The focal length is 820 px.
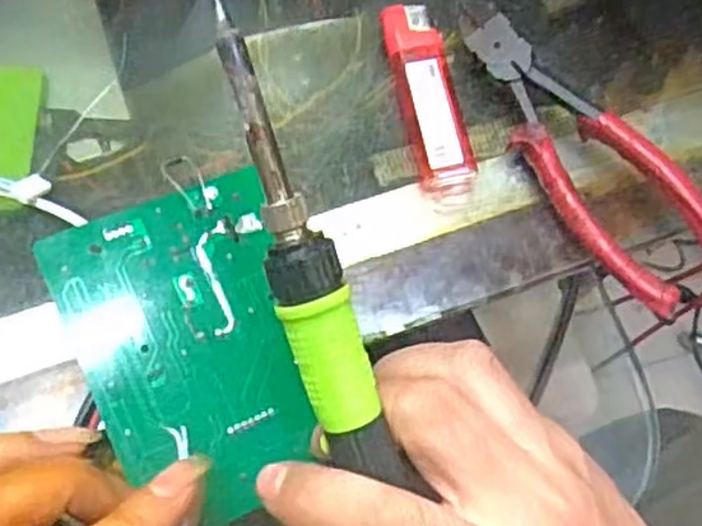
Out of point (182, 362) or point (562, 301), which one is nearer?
point (182, 362)

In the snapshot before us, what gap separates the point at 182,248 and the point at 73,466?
0.087 m

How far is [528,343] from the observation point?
446 mm

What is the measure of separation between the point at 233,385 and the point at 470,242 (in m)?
0.109

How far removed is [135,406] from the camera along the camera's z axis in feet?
0.902

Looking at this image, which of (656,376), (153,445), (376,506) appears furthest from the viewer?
(656,376)

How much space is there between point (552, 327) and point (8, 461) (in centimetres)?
29.4

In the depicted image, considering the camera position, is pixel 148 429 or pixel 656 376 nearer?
pixel 148 429

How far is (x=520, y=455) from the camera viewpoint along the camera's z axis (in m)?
0.252

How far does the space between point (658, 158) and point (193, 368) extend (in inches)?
7.50

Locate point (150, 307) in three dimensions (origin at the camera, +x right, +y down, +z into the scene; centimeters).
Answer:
(-7.0, 1.6, 28.8)

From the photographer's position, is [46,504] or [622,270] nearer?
[46,504]

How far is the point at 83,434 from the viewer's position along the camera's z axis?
0.263 meters

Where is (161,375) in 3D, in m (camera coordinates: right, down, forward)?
(-0.065, 0.038, 0.281)

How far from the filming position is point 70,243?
286 millimetres

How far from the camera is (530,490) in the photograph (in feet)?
0.810

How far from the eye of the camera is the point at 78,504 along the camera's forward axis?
236 millimetres

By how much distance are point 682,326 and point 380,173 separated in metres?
0.666

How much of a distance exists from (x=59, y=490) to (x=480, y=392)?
0.417ft

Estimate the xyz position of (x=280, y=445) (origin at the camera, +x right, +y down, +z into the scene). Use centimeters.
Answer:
(-2.4, 6.3, 28.4)

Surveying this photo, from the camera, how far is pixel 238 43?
22.1 cm

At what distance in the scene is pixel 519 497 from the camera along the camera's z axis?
24.4cm

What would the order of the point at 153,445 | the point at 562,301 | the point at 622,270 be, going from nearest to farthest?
the point at 153,445
the point at 622,270
the point at 562,301
